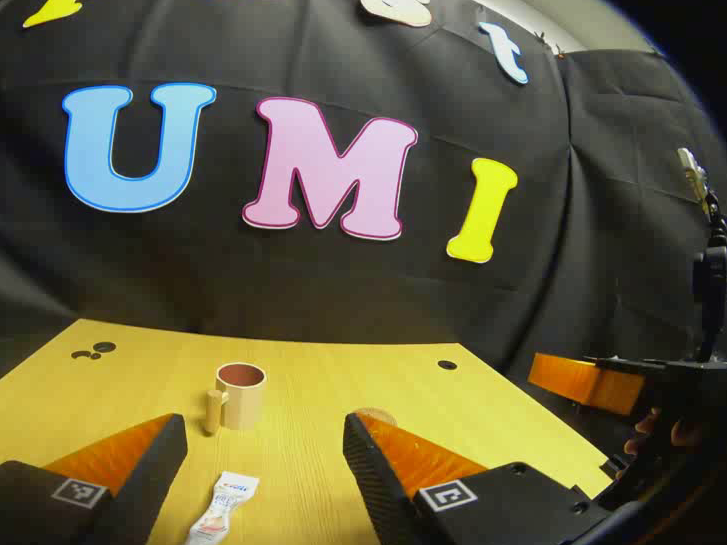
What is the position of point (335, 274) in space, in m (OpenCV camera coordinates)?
(-0.061, 0.005, 0.705)

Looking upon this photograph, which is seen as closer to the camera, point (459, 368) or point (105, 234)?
point (105, 234)

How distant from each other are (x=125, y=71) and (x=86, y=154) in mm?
222

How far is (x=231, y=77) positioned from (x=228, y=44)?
0.097 metres

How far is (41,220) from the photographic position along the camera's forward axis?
42.0 centimetres

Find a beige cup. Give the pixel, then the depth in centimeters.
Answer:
(240,395), 38.6 centimeters

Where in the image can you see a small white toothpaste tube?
(218, 513)

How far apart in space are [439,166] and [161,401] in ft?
2.536

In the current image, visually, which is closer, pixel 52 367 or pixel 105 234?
pixel 52 367

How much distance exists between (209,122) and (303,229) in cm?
31.5

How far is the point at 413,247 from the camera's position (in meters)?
0.742

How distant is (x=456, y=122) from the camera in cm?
67.2

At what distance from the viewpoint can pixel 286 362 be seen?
65.0 centimetres

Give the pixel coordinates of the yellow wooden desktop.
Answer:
[320, 380]

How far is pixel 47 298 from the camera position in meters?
0.478

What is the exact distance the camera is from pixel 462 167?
28.13 inches

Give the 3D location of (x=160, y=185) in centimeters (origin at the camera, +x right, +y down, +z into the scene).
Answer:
(-38.1, -20.0, 50.8)

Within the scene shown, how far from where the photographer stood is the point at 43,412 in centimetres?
24.6

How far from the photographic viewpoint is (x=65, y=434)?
0.237m
